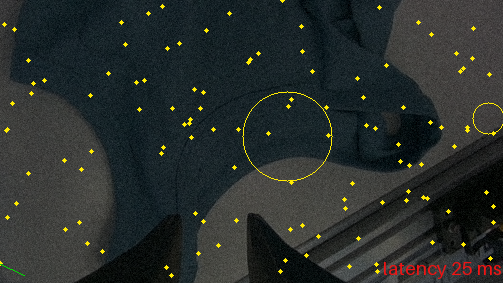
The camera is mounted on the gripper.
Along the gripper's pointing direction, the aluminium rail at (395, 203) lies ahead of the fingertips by 14.6 centimetres.
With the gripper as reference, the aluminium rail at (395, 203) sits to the right.
